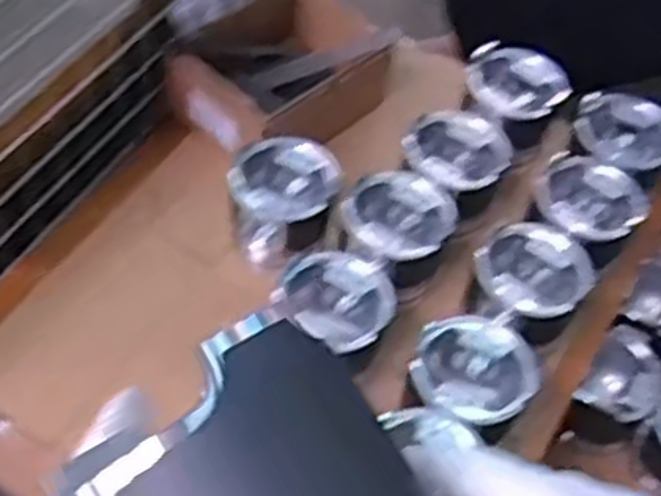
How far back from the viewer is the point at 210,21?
0.996 metres

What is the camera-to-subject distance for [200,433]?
240mm

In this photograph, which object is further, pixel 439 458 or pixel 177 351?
pixel 177 351

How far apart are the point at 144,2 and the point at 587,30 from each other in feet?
2.030

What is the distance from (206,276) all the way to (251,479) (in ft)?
2.358

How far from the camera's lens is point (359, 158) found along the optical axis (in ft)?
3.539

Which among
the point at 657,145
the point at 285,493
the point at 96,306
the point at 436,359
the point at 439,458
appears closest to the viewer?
the point at 285,493

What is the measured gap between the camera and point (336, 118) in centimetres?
104.3

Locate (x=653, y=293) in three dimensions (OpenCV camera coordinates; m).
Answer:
(0.336, 0.047, 1.024)

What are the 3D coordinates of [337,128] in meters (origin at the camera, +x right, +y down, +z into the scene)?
(0.007, -0.129, 1.048)

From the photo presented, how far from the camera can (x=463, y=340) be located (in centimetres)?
81.9

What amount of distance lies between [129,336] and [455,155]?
1.225 feet

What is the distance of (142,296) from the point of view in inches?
36.77

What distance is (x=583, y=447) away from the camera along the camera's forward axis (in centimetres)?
97.7

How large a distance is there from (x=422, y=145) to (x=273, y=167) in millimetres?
152

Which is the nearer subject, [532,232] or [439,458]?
[439,458]

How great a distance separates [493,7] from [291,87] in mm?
414

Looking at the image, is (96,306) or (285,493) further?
(96,306)

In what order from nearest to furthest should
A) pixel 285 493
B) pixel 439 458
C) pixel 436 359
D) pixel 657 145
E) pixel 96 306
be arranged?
pixel 285 493 → pixel 439 458 → pixel 436 359 → pixel 96 306 → pixel 657 145

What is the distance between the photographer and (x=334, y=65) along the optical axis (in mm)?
1042

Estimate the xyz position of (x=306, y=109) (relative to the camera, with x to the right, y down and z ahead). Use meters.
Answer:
(-0.026, -0.147, 1.024)

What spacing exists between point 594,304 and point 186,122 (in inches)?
17.74

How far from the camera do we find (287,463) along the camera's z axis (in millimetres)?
251
